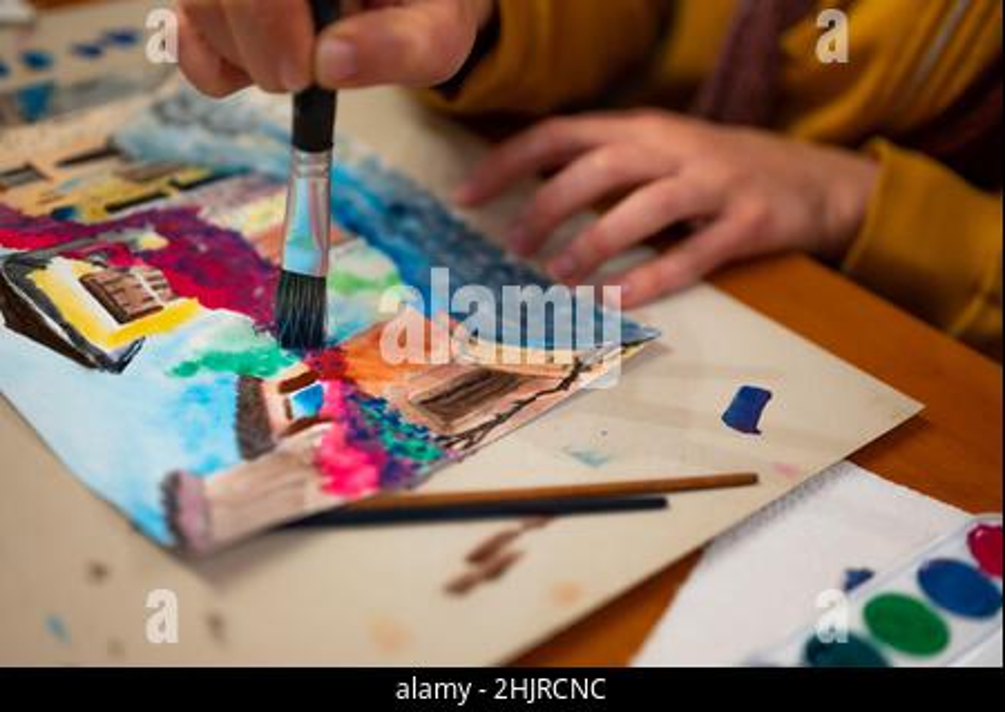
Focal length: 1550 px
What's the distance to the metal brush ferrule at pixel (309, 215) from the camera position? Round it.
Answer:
50 centimeters
